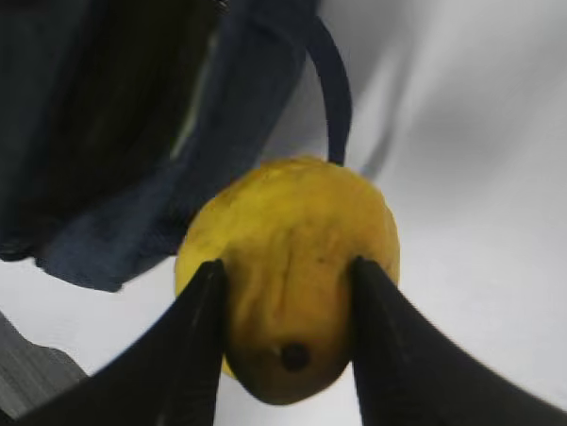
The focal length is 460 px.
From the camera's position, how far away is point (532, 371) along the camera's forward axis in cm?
27.9

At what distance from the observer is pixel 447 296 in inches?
11.69

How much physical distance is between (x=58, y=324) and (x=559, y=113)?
43.3 centimetres

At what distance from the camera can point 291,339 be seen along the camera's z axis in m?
0.103

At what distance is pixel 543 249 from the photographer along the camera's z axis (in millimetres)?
274

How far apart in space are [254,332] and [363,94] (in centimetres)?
24.4

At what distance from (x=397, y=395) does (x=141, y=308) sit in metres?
0.350

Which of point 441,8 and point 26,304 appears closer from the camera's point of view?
point 441,8

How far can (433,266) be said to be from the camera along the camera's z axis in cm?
30.0

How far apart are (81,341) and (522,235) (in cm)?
36.9

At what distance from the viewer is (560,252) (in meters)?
0.270

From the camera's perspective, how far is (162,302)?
388 millimetres

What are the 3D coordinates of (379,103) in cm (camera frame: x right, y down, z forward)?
(6.5, -7.4, 31.0)

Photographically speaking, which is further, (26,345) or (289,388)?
(26,345)

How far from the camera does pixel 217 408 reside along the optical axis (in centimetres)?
36.8

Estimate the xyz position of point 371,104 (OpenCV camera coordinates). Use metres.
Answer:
(0.060, -0.074, 0.313)

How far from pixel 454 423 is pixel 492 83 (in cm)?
27.0

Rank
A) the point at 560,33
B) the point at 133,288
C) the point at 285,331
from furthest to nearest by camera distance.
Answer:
the point at 133,288 → the point at 560,33 → the point at 285,331

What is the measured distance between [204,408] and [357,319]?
3.9 centimetres

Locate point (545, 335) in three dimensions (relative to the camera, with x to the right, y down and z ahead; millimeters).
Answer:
(155, 72, 275)

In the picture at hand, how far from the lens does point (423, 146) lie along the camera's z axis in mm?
300

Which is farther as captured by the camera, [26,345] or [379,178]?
[26,345]

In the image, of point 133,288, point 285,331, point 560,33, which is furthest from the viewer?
point 133,288
